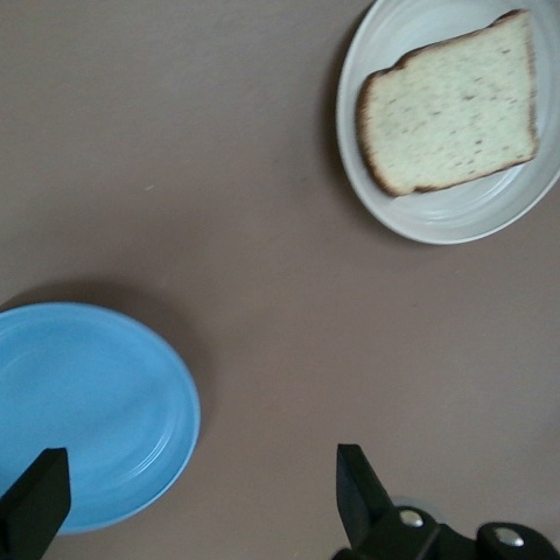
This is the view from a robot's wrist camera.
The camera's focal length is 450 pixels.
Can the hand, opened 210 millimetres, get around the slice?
Yes

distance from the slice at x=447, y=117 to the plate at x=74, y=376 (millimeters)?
Roughly 335 millimetres in a straight line.

